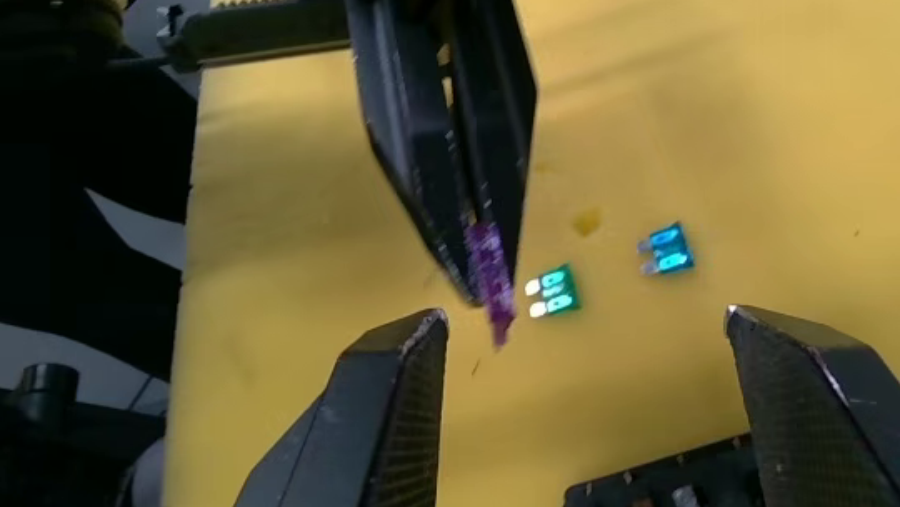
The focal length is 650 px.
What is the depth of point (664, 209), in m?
0.250
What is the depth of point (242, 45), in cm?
14.5
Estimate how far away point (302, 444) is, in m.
0.065
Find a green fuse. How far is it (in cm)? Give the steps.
Position in the image: (554, 294)
Opposite edges: (532, 296), (574, 287)
Span in pixels = √((574 - 532)² + (296 - 287)²) = 43 px
True span ≈ 1.7 cm
Depth = focal length · true span / span in pixels = 650 · 1.7 / 43 = 25.7 cm
